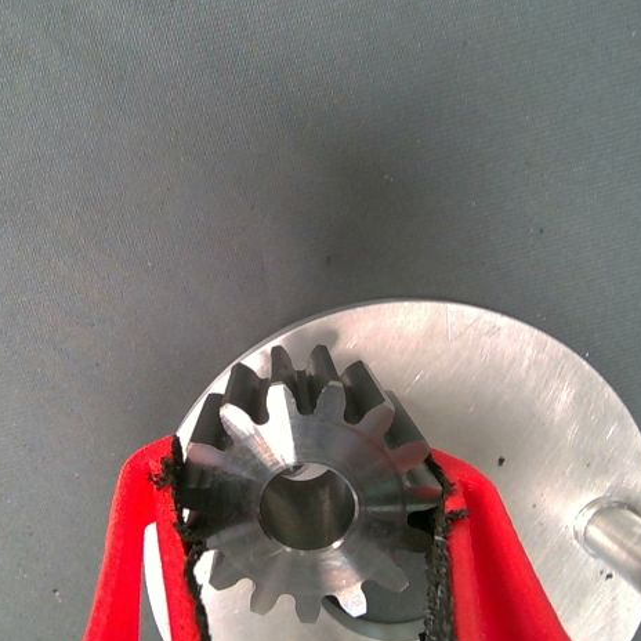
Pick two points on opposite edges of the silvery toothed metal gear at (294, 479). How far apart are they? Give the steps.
Real span ≈ 3.8 cm
Endpoints: (187, 454), (419, 510)
Span in pixels = √((419 - 187)² + (510 - 454)²) = 239 px
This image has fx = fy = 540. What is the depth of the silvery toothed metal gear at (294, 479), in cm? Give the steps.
Distance = focal length · real span / span in pixels = 540 · 3.8 / 239 = 8.6 cm
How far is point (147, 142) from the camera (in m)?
0.125
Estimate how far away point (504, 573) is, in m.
0.069
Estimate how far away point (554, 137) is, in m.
0.127
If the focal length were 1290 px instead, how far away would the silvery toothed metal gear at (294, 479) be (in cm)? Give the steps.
Distance = focal length · real span / span in pixels = 1290 · 3.8 / 239 = 20.5 cm
